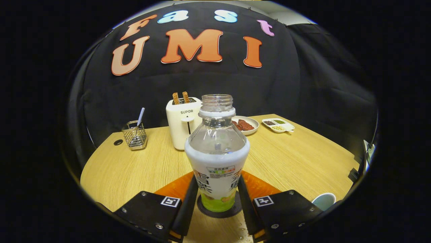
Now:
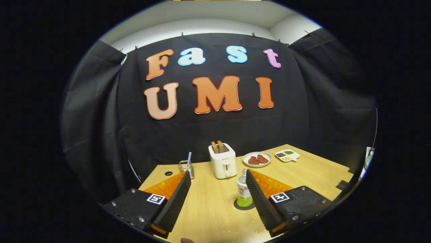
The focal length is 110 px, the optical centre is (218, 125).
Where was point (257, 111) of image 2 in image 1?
[240, 68]
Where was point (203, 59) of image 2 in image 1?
[186, 17]
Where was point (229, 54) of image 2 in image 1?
[216, 15]
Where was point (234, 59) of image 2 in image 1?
[222, 18]
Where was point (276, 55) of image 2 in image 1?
[270, 26]
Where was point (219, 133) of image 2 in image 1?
[189, 88]
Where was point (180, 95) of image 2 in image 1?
[149, 47]
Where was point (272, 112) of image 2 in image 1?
[259, 73]
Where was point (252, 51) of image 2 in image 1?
[244, 17]
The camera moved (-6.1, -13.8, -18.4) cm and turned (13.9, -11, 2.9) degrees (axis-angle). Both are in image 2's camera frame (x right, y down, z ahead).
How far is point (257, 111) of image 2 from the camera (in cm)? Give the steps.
In image 1: (240, 68)
Lens distortion: too large to triangulate
Estimated depth ≈ 81.8 cm
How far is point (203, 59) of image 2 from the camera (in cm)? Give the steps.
In image 1: (186, 17)
Lens distortion: too large to triangulate
Estimated depth ≈ 72.5 cm
